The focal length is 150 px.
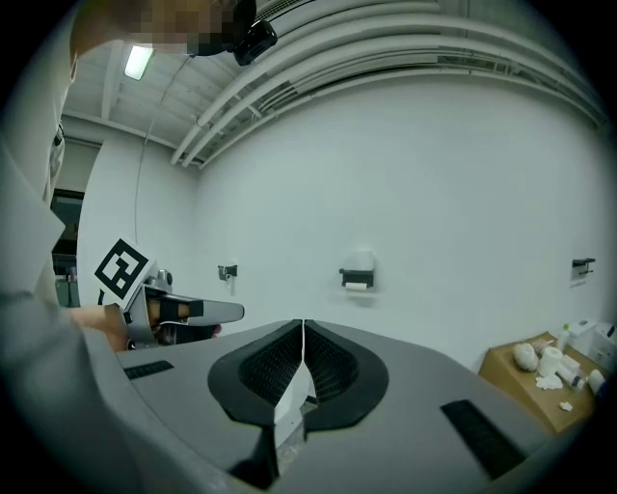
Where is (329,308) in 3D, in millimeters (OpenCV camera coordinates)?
(121, 363, 813)

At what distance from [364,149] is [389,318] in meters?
0.975

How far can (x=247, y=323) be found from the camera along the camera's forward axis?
1131 millimetres

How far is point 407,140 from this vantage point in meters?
0.636

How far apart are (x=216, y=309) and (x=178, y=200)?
2337 mm

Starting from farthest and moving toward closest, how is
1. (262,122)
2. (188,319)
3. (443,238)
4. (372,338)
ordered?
1. (262,122)
2. (443,238)
3. (188,319)
4. (372,338)

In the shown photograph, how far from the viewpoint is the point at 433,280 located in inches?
22.50

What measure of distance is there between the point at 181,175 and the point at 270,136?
1.575 metres

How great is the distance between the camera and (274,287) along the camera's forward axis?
1002mm

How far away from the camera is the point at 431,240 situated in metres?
0.587

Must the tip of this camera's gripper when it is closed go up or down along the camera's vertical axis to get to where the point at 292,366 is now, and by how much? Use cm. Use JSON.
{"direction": "down", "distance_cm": 3.4}

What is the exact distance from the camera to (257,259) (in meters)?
1.088

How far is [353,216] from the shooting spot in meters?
0.776

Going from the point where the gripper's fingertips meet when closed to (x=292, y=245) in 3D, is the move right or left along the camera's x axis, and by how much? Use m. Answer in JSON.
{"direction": "left", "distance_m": 0.098}

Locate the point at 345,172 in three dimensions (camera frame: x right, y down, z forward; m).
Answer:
(0.222, -0.447, 0.804)

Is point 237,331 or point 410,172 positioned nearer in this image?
point 410,172

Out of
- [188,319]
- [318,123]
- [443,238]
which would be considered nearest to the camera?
[188,319]

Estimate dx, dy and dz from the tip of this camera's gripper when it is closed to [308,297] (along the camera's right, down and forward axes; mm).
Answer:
(3, 266, 773)

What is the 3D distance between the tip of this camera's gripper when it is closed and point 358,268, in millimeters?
691

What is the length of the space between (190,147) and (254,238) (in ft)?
5.822

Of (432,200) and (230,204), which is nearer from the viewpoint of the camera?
(432,200)

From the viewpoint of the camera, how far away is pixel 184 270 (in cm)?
159.9

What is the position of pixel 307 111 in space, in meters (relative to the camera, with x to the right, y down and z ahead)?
(-0.013, -1.135, 0.961)

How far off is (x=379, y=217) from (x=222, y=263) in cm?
141.8

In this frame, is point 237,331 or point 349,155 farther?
point 237,331

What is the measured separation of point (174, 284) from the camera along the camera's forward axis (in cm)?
147.5

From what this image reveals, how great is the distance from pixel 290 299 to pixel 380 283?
0.571 metres
